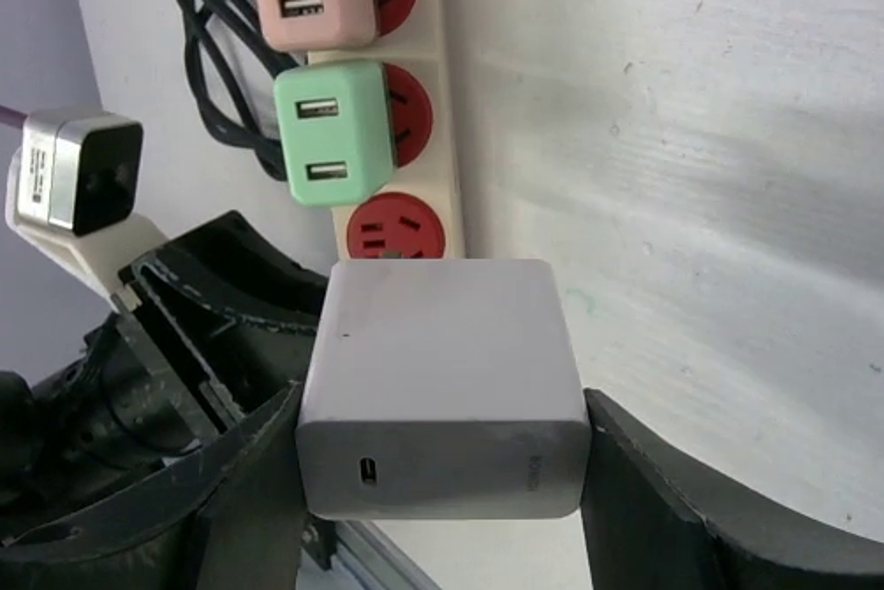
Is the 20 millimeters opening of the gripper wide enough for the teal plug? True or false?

False.

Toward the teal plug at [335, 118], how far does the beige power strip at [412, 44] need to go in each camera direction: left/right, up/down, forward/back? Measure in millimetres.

21 millimeters to the left / 31 millimeters down / 23 millimeters back.

